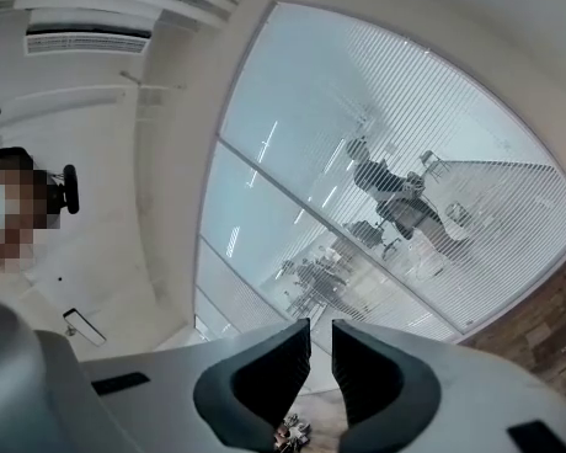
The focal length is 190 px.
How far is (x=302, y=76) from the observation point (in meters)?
0.836

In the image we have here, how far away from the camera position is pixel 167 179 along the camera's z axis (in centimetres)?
193.9

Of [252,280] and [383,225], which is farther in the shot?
[252,280]

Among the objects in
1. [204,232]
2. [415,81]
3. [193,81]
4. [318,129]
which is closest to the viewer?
[415,81]

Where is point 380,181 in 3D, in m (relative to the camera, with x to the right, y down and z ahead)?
(0.469, -0.221, 0.806)

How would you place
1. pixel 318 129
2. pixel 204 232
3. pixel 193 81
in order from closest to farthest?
pixel 318 129 < pixel 193 81 < pixel 204 232

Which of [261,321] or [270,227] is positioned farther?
[261,321]

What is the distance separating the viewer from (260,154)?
3.788 ft

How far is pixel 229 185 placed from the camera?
1.406 metres

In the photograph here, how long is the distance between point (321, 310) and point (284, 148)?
1169 millimetres

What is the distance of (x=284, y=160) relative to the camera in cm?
106.9

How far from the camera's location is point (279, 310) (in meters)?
1.608

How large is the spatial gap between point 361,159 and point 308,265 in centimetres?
75.4

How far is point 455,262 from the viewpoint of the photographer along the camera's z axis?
2.267 ft

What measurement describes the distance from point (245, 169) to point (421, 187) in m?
1.079

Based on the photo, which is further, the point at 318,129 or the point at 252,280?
the point at 252,280

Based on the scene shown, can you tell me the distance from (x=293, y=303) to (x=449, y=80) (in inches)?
67.77

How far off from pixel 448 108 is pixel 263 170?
1.055 meters

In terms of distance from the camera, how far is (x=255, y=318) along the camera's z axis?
1895 millimetres

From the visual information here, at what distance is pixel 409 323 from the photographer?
944 mm

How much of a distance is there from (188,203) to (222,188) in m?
0.582

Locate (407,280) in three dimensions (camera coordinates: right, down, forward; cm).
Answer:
(69.0, 30.8, 87.6)

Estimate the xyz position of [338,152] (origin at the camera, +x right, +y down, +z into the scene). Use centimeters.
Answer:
(27.7, -38.2, 87.5)
